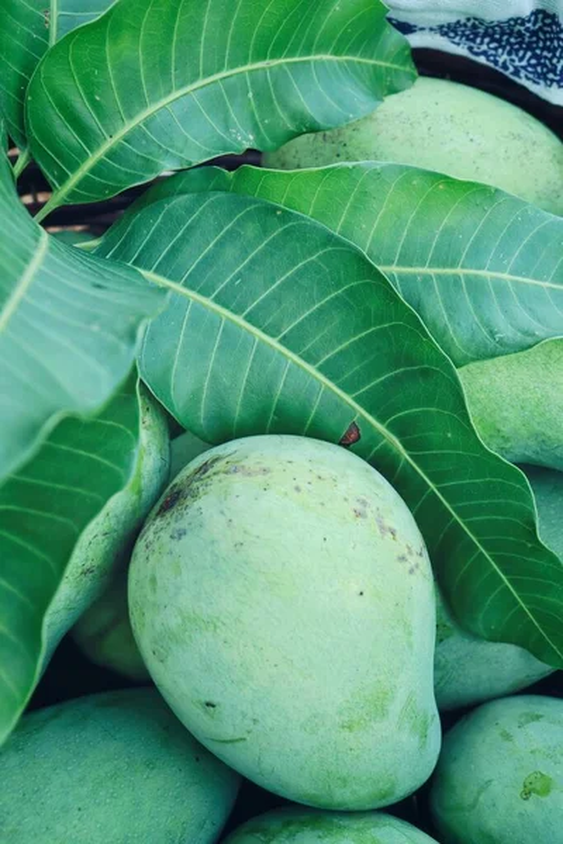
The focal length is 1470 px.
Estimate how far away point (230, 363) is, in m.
0.47
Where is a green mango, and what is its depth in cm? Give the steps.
Position in the image: (293, 619)
Opposite edges: (217, 448), (372, 808)
Size in the image = sqrt((372 - 217)^2 + (808 - 448)^2) = 392 px
Actual size: about 11.3 cm
Depth = focal length * actual size / size in the image = 1470 * 11.3 / 392 = 42.4 cm
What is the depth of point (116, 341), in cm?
35.4
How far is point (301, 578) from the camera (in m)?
0.41
